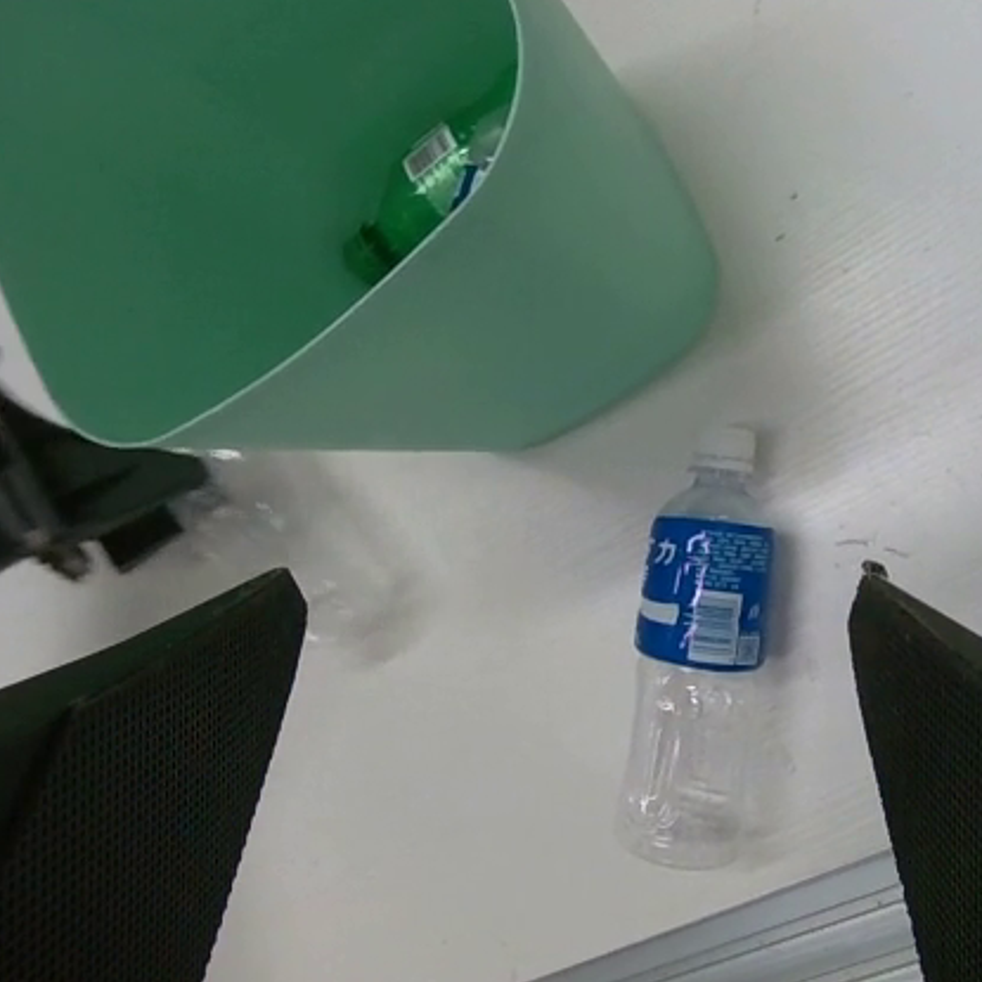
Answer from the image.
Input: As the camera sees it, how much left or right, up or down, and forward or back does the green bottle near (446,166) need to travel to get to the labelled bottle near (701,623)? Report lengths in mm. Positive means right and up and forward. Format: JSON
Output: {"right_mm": 127, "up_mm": -229, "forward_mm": -52}
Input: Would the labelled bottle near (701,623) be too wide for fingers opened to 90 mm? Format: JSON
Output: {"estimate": false}
